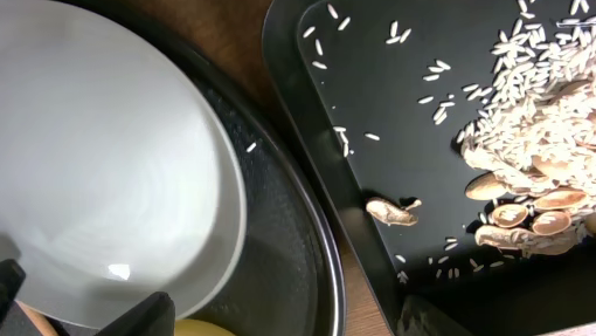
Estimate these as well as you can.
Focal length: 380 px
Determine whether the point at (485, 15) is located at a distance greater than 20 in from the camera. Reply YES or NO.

NO

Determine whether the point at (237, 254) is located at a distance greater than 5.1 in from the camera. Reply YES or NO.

YES

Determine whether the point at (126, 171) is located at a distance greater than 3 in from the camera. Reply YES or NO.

YES

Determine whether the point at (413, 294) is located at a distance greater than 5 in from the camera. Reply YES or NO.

YES

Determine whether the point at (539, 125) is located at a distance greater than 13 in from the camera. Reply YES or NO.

NO

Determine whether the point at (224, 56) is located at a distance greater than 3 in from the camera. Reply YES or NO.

YES

